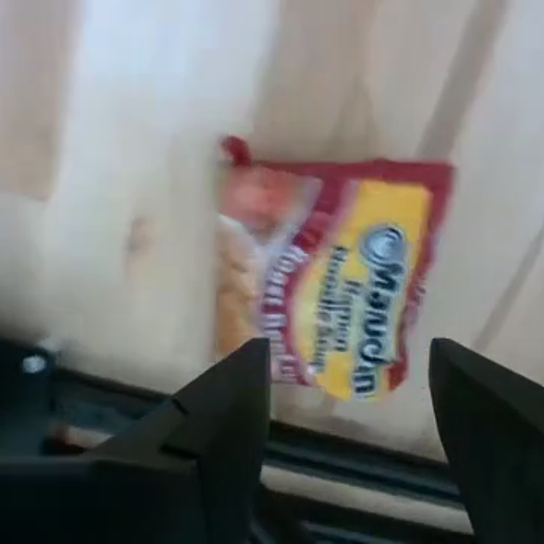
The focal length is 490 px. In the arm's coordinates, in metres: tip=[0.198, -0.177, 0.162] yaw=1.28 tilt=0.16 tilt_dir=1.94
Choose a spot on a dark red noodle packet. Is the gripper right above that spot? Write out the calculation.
Dark red noodle packet: pixel (331, 272)
Where the gripper would land: (294, 250)
Error right in the picture: about 0.018 m
Error up in the picture: about -0.010 m
Picture right, in the arm's axes = (cos(yaw), sin(yaw)) = (cos(1.28), sin(1.28)) = (0.287, 0.958)
Picture up, in the arm's axes = (-sin(yaw), cos(yaw)) = (-0.958, 0.287)
Move = error right * picture right + error up * picture up = 0.018 * (0.287, 0.958) + (-0.010) * (-0.958, 0.287) = (0.015, 0.014) m
New position = tip + move = (0.198, -0.177) + (0.015, 0.014) = (0.213, -0.163) m
Length of the move = sqrt(0.015^2 + 0.014^2) = 0.021 m
Lined up (within 0.02 m)? 0.021 >= 0.02, so no
